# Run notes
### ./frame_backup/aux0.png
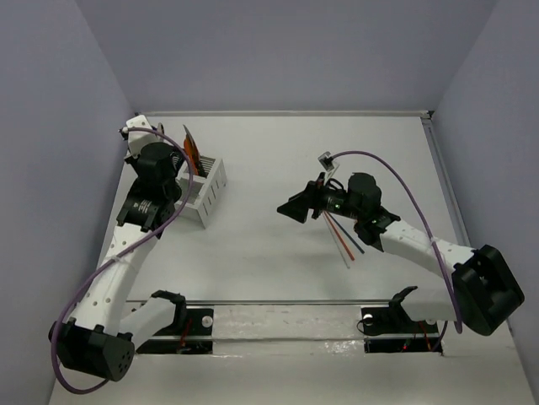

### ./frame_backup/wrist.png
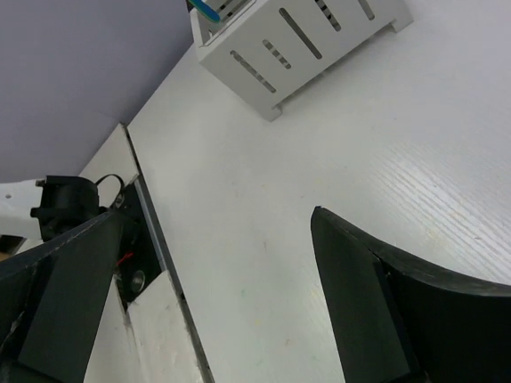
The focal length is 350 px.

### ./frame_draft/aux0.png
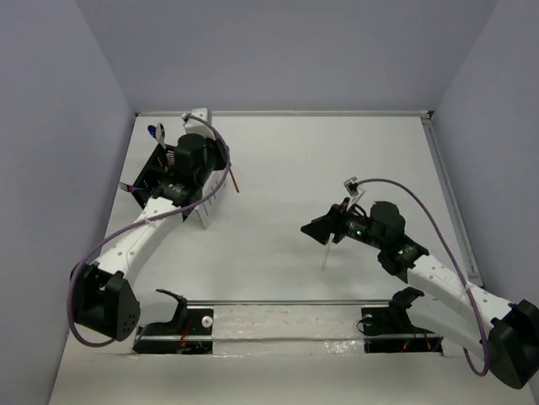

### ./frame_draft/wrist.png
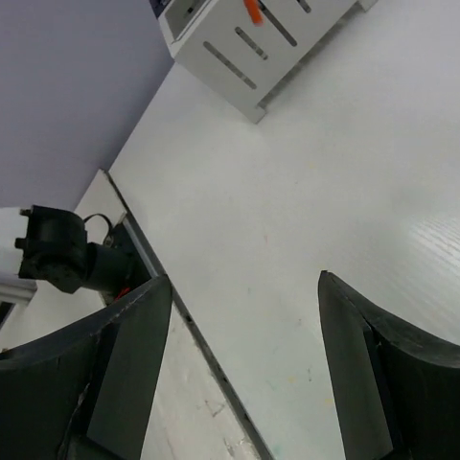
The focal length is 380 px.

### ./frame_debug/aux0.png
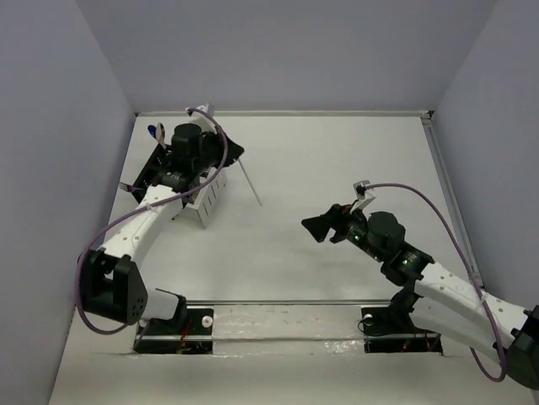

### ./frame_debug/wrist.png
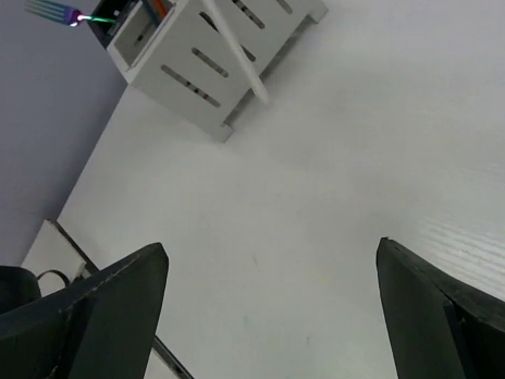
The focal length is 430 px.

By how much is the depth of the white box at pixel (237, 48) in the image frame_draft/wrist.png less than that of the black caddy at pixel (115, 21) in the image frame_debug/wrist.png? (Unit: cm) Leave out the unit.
9.7
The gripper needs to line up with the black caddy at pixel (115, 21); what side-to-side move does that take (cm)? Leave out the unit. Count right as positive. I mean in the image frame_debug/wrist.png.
-18.3
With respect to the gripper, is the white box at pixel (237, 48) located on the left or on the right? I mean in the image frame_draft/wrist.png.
left
